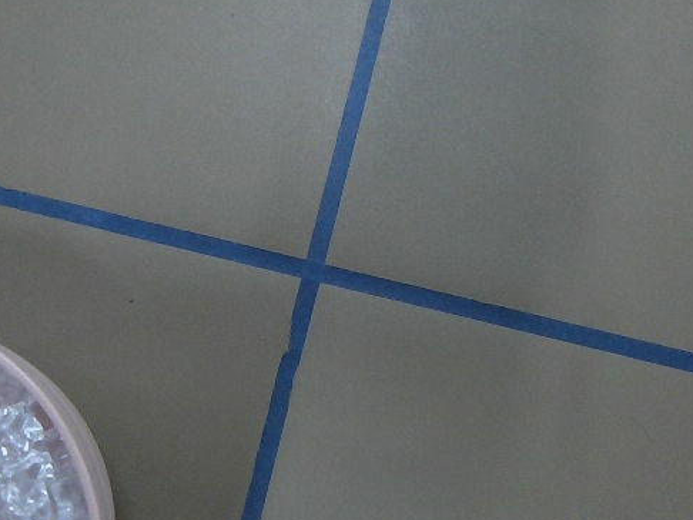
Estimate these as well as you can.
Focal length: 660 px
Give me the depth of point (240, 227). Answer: 14 inches.
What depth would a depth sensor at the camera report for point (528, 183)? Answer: 14 inches.
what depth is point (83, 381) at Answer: 13 inches.
